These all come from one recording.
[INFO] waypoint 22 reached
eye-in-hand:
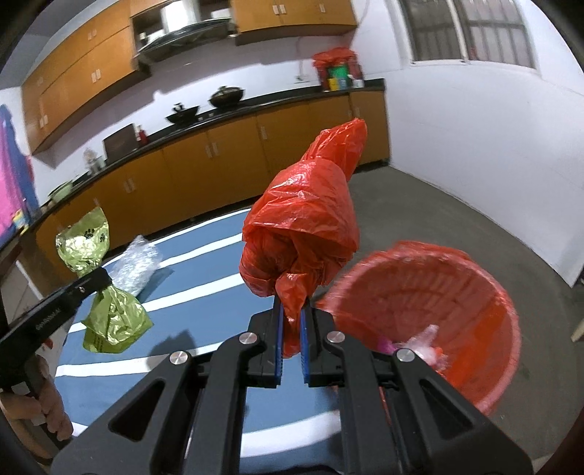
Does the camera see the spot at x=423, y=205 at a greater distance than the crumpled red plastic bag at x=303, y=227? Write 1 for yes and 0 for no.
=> 1
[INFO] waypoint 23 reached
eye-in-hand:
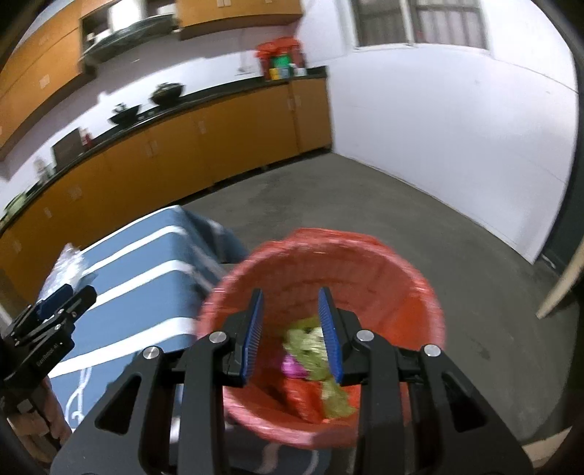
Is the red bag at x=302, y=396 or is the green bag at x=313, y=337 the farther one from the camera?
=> the green bag
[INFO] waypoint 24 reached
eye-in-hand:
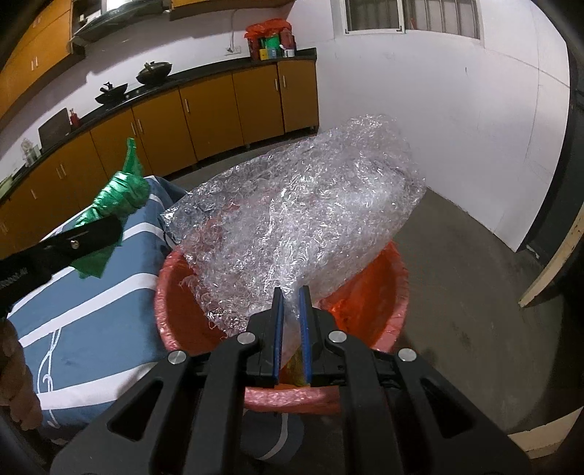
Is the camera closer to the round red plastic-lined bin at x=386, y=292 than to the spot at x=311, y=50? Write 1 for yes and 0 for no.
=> 1
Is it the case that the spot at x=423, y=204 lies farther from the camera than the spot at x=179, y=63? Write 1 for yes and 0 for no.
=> 0
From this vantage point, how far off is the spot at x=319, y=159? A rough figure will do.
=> approx. 0.14m
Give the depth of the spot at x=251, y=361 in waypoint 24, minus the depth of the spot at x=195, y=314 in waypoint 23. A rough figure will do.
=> -0.21m
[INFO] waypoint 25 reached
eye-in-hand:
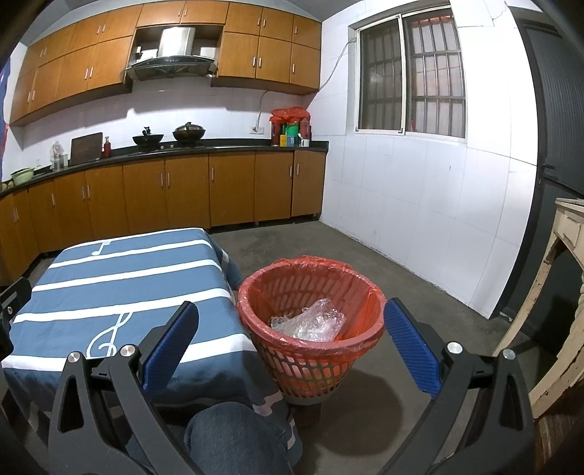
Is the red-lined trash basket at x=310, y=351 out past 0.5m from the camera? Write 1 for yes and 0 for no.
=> 0
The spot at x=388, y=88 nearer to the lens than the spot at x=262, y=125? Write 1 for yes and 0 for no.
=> 1
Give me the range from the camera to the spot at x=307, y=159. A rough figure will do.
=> approx. 2.11m
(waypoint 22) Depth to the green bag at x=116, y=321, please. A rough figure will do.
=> approx. 0.14m
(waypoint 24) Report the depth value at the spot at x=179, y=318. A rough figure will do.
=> approx. 0.21m
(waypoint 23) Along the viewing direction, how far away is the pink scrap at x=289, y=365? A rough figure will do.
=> approx. 0.33m
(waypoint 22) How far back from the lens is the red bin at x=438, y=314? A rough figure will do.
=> approx. 0.33m
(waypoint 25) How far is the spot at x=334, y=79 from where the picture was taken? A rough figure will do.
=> approx. 1.84m
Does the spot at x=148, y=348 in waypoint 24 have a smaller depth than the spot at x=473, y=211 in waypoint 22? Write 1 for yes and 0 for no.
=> 1
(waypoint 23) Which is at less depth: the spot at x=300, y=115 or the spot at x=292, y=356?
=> the spot at x=292, y=356
